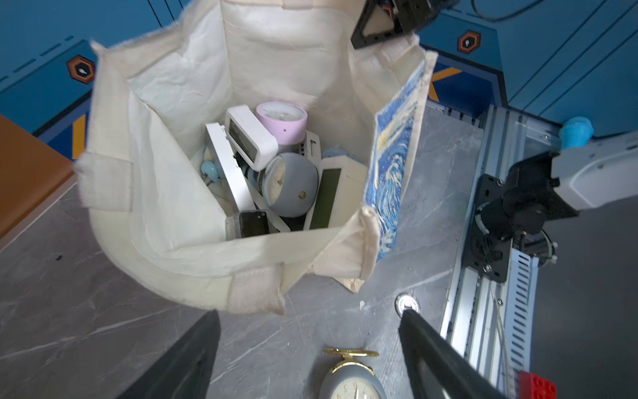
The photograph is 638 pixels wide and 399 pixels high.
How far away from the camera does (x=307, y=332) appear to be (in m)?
0.342

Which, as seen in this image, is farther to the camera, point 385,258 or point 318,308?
point 385,258

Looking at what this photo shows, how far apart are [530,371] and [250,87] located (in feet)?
1.938

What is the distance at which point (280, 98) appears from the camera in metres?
0.388

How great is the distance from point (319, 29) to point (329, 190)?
0.198 m

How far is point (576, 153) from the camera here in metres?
0.279

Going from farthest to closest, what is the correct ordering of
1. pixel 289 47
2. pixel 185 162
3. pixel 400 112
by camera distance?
pixel 289 47, pixel 185 162, pixel 400 112

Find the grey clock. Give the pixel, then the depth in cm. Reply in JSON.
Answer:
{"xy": [352, 382], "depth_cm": 28.2}

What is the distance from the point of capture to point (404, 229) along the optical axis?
416 millimetres

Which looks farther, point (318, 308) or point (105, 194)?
point (318, 308)

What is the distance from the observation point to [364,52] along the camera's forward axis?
10.58 inches

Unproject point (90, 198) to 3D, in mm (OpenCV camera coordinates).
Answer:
(-151, 2, 152)

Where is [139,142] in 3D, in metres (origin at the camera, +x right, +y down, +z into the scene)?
(-0.155, -0.045, 0.200)

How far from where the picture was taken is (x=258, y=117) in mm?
345

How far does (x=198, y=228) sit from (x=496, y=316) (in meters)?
0.464

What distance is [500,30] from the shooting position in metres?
0.444

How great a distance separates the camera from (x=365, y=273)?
18.8 cm

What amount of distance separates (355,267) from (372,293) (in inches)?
8.70
